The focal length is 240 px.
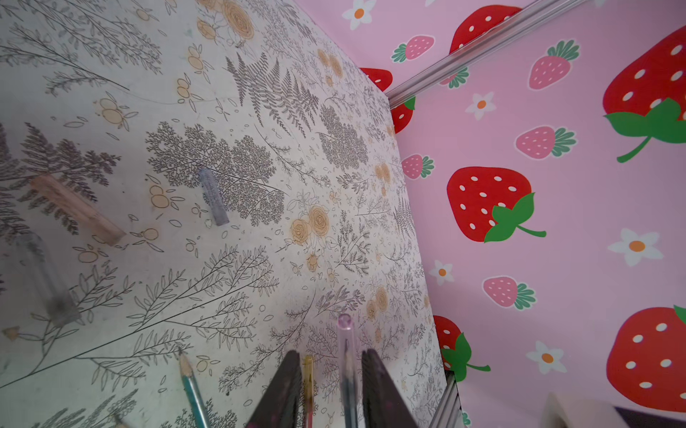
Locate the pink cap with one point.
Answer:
(345, 344)

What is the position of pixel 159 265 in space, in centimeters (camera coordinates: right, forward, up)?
(-11.8, 16.3, -2.8)

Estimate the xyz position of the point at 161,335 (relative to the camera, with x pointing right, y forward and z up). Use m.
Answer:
(-0.112, 0.155, -0.069)

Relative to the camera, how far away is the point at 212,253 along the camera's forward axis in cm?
19.2

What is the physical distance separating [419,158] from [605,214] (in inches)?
14.62

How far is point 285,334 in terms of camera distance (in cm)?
23.1

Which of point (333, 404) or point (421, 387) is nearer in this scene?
point (333, 404)

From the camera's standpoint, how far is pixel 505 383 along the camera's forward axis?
535mm

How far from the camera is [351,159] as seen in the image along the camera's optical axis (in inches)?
16.12

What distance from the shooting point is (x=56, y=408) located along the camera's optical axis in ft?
0.38

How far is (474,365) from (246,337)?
1.964 feet

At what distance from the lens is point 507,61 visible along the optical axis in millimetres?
538

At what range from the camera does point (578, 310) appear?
46.4 cm

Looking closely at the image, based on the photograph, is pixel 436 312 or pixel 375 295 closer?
pixel 375 295

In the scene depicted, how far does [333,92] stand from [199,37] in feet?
0.74

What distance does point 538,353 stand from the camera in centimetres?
50.0

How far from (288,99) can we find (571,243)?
22.90 inches

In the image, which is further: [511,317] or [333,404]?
[511,317]
